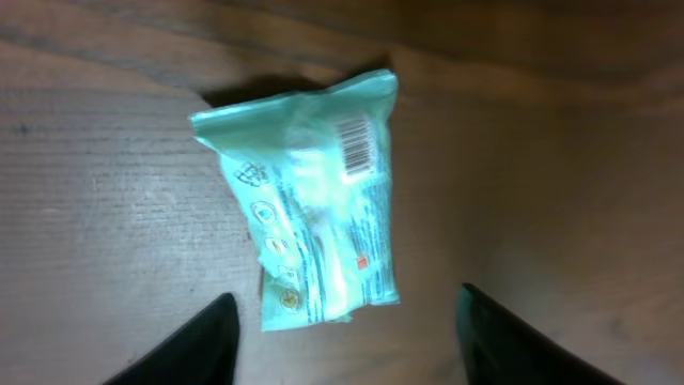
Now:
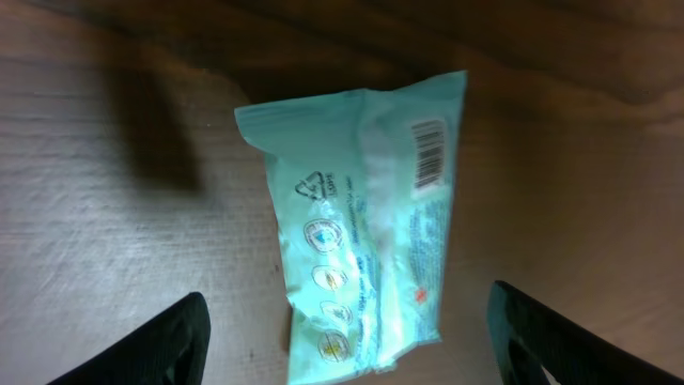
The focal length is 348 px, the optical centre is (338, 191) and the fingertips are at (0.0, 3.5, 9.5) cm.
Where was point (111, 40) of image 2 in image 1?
[101, 70]
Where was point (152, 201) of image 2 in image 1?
[145, 185]
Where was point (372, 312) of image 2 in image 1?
[313, 274]
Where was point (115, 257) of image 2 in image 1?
[123, 225]
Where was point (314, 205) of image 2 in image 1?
[254, 190]
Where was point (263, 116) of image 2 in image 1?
[210, 120]
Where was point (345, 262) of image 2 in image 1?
[284, 234]
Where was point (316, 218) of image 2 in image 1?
[257, 201]
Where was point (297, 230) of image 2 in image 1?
[248, 209]
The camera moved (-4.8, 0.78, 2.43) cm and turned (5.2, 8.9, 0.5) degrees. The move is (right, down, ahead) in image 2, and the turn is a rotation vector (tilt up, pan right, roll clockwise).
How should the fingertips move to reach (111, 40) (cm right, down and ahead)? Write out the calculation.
Match in image 1: (101, 70)
Lens distortion: small
Corrected for the turn = (101, 70) rotated by (-5.2, -8.9, -0.5) degrees = (20, 94)
Disparity in x = 20 − 111 = -91 px
Pixels from centre = 20 − 338 = -318 px
Depth = (focal length × move right − pixels from centre × move ahead) ÷ disparity = (348 × (-4.8) − (-318) × 2.43) ÷ (-91) = (-1670.4 − (-772.74)) ÷ (-91) = -897.66 ÷ (-91) = 9.9 cm
Right of the camera = (x − centre x) × depth ÷ focal length = (111 − 338) × 9.9 ÷ 348 = -6.5 cm
Down from the camera = (y − centre y) × depth ÷ focal length = (40 − 191) × 9.9 ÷ 348 = -4.3 cm
Offset = (right, down, depth) − fingertips = (-6.5, -4.3, 9.9) − (0.0, 3.5, 9.5) = (-6.5, -7.8, 0.4) cm
Would closing now pinch that exact spot? no
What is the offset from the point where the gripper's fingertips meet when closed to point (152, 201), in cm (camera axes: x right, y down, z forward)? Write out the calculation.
Match in image 1: (145, 185)
Lens distortion: small
Corrected for the turn = (145, 185) rotated by (-5.2, -8.9, -0.5) degrees = (66, 220)
Disparity in x = 66 − 152 = -86 px
Pixels from centre = 66 − 338 = -272 px
Depth = (focal length × move right − pixels from centre × move ahead) ÷ disparity = (348 × (-4.8) − (-272) × 2.43) ÷ (-86) = (-1670.4 − (-660.96)) ÷ (-86) = -1009.44 ÷ (-86) = 11.7 cm
Right of the camera = (x − centre x) × depth ÷ focal length = (152 − 338) × 11.7 ÷ 348 = -6.3 cm
Down from the camera = (y − centre y) × depth ÷ focal length = (201 − 191) × 11.7 ÷ 348 = 0.3 cm
Offset = (right, down, depth) − fingertips = (-6.3, 0.3, 11.7) − (0.0, 3.5, 9.5) = (-6.3, -3.2, 2.2) cm
Would closing now pinch that exact spot? no
